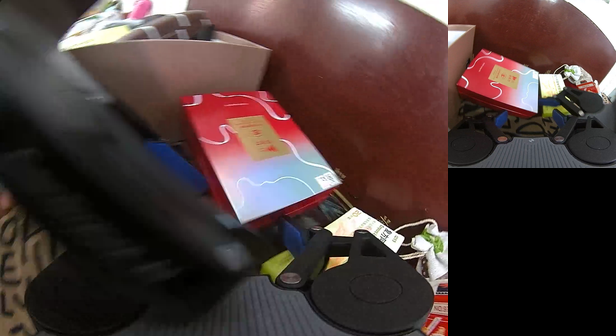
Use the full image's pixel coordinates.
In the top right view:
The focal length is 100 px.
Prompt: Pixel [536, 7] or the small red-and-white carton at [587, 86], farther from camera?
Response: In terms of distance to the camera, between pixel [536, 7] and the small red-and-white carton at [587, 86] the larger belongs to the small red-and-white carton at [587, 86].

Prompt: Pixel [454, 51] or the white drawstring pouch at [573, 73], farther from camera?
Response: In terms of distance to the camera, between pixel [454, 51] and the white drawstring pouch at [573, 73] the larger belongs to the white drawstring pouch at [573, 73].

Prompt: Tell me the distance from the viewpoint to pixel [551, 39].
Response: Seen from the camera, pixel [551, 39] lies at a depth of 22.3 cm.

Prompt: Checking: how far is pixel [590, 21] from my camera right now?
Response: Relative to the camera, pixel [590, 21] sits at a depth of 19.4 cm.

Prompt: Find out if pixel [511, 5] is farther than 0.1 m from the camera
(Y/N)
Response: Y.

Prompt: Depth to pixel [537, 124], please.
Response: From where the picture was taken, pixel [537, 124] is about 18.2 cm away.

